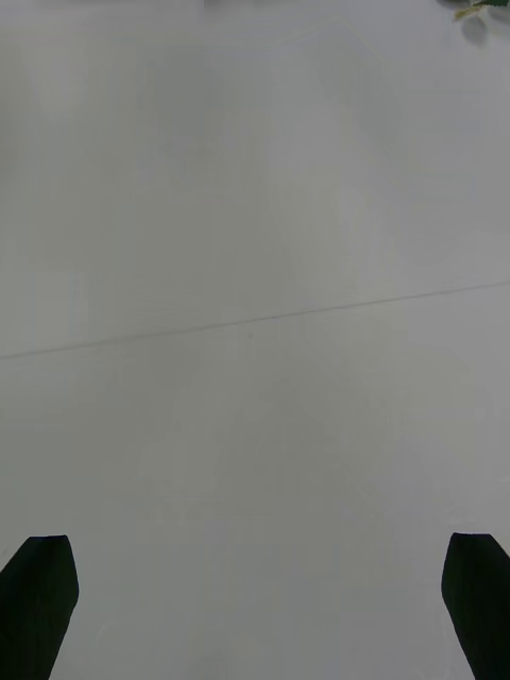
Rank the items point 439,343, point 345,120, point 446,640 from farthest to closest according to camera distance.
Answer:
point 345,120
point 439,343
point 446,640

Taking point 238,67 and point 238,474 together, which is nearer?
point 238,474

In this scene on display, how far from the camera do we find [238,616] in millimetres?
260

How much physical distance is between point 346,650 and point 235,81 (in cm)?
48.9

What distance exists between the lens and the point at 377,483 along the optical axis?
0.28 metres

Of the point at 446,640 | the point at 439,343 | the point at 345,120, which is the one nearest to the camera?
the point at 446,640

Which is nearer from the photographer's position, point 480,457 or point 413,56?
point 480,457

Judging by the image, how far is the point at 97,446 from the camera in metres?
0.30

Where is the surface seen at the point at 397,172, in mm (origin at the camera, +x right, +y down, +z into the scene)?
(132, -150, 369)

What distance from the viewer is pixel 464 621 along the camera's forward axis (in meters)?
0.09

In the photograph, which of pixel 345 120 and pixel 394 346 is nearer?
pixel 394 346

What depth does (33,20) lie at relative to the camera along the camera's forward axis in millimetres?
475

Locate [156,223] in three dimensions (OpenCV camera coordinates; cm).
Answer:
(-8.2, -10.4, 36.6)

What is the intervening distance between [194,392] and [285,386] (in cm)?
6.7

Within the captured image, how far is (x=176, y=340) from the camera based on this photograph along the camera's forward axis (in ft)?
1.07

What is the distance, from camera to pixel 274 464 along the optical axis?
0.29 metres

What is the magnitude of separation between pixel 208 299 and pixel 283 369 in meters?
0.08

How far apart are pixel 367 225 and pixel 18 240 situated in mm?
306

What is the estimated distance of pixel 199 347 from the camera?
0.32 meters

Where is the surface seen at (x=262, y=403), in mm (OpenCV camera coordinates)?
(10, 45, 306)

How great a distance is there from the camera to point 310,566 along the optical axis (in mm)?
267

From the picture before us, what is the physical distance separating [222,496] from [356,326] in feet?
0.52

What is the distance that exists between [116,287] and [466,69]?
0.40 metres
